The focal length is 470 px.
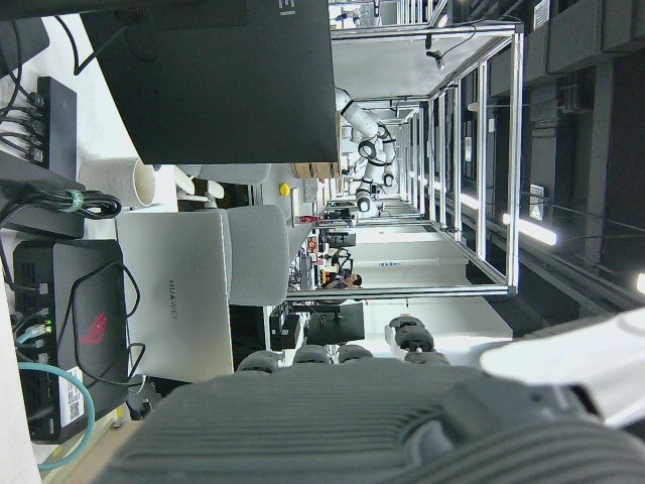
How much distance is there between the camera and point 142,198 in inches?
30.34

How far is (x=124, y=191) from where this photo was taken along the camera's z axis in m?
0.730

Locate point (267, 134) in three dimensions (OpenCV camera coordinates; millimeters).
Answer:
(-84, -166, 699)

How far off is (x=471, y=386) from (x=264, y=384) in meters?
0.046

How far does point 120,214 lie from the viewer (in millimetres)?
805

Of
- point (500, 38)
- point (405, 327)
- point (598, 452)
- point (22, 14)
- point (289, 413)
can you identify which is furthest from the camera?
point (500, 38)

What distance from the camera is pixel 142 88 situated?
2.180 ft

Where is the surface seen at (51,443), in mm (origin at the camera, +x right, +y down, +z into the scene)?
(-359, 261, 614)

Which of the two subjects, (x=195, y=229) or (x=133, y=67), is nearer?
(x=133, y=67)

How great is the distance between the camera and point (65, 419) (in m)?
0.605

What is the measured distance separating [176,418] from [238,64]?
1.974 ft

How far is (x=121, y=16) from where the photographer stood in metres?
0.588

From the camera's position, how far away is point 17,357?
56.5 centimetres

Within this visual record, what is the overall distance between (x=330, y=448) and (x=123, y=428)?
82.7cm

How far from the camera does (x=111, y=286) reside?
0.750 meters

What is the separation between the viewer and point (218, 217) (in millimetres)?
764

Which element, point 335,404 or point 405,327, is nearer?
point 335,404

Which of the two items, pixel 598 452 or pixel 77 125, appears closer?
pixel 598 452

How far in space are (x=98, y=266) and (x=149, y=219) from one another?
12.4cm

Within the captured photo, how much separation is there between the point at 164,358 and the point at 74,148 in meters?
0.389

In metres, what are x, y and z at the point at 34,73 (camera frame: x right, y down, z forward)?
(-0.400, -0.239, 0.643)

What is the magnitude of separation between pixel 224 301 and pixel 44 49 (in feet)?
1.514

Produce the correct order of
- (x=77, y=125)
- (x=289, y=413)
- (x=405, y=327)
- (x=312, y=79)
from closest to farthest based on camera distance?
(x=289, y=413) < (x=405, y=327) < (x=312, y=79) < (x=77, y=125)
